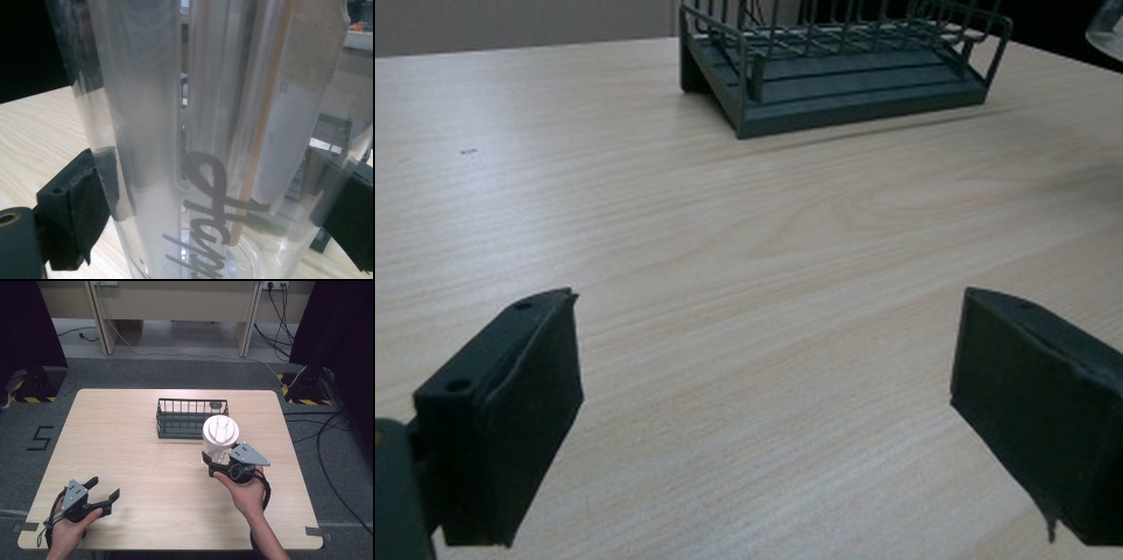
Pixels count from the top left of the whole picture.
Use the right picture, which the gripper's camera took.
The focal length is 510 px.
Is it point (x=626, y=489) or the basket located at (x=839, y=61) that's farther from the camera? basket located at (x=839, y=61)
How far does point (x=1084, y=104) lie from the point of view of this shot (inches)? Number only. 19
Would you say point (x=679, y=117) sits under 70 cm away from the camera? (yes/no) Yes
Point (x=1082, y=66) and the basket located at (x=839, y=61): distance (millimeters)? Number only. 391
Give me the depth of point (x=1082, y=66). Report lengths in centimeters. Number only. 60
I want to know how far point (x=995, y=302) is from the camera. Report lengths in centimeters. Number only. 9
